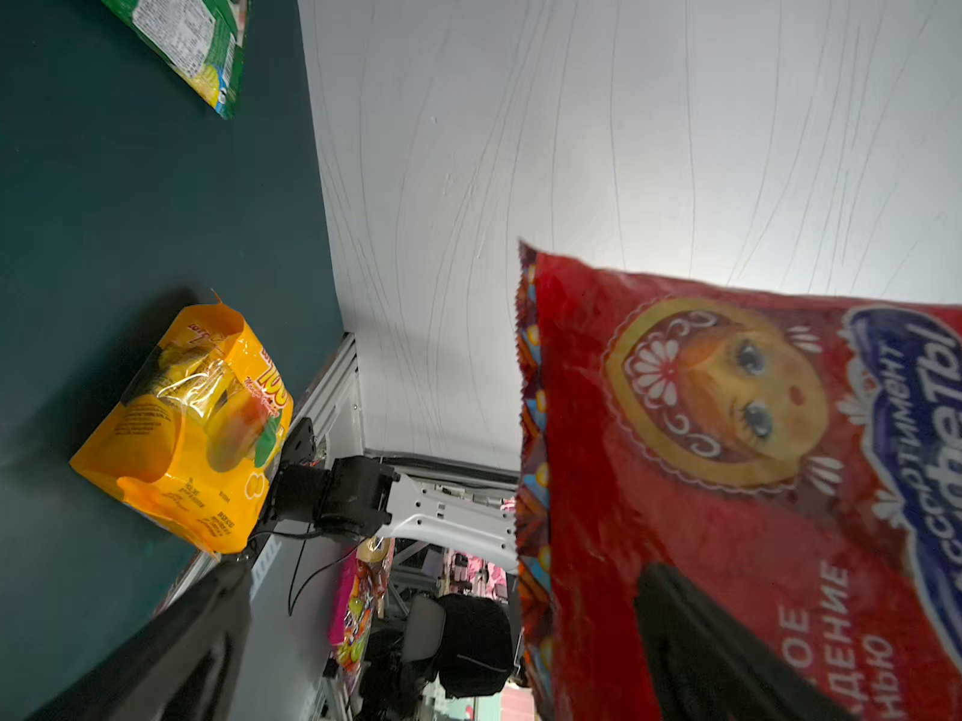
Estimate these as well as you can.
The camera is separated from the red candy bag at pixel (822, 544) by 0.11 m.
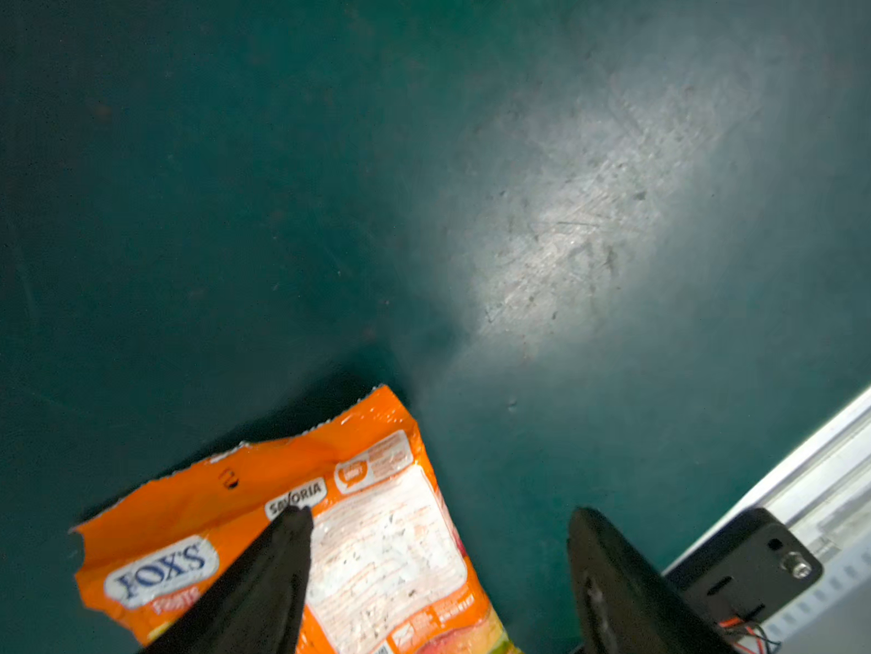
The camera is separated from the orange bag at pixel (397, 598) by 0.15 m.
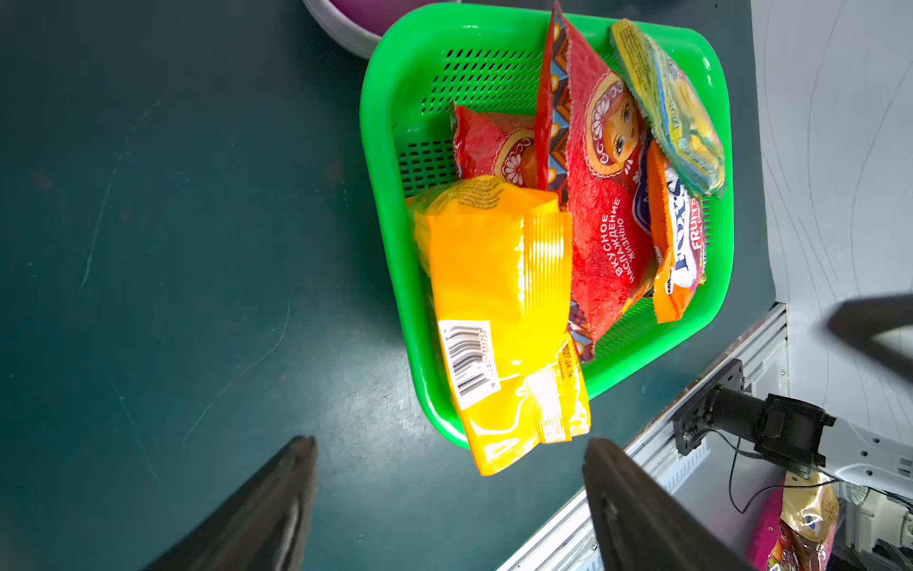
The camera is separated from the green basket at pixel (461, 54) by 0.21 m.
